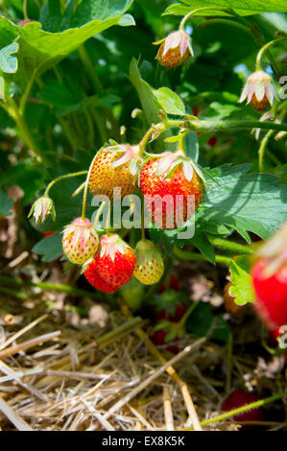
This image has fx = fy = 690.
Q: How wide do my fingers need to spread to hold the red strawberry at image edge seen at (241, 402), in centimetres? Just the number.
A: 2.5
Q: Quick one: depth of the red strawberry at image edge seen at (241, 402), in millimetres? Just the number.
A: 424
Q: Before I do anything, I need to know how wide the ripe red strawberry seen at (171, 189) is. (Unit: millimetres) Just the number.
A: 29
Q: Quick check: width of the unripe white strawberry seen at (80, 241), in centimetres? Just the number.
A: 1.8
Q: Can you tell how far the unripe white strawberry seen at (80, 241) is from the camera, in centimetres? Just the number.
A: 34.5
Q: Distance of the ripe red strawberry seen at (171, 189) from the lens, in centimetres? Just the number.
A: 32.6
